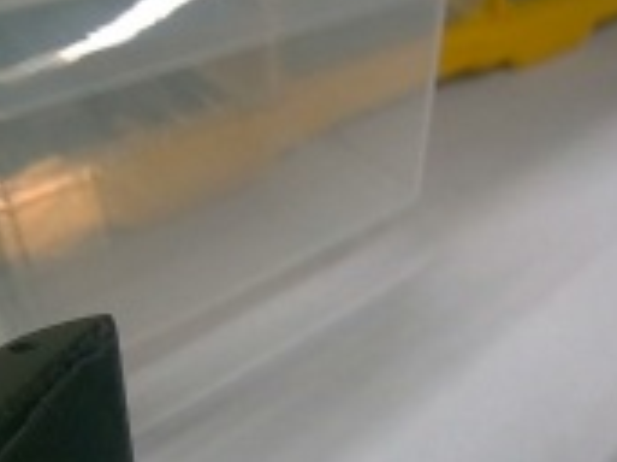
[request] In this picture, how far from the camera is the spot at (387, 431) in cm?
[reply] 18.5cm
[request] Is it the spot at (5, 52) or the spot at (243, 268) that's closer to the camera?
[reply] The spot at (5, 52)
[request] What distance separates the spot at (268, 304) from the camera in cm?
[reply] 22.1cm
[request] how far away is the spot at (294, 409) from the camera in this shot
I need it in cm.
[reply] 19.0cm
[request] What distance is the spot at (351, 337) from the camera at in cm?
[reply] 21.0cm
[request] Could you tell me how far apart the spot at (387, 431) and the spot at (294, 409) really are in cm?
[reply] 2.4cm
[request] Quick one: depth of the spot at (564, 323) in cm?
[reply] 21.3cm
